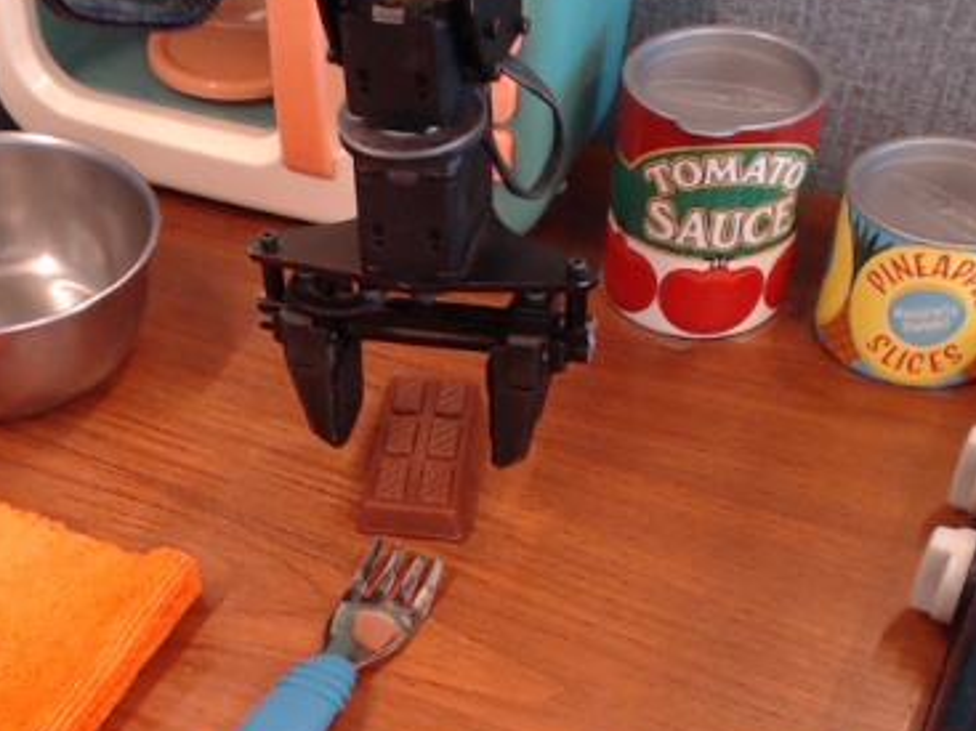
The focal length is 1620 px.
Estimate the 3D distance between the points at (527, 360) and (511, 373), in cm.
0.7
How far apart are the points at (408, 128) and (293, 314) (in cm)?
7.4
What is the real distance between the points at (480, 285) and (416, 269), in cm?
1.9
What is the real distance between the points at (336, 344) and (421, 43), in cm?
10.8
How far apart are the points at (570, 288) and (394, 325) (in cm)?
5.7
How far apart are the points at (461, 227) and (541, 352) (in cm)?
4.2
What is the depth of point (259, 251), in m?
0.479
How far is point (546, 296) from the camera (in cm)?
46.9
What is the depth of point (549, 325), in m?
0.467
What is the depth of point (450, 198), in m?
0.441
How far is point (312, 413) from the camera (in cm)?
50.8
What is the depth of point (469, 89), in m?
0.436
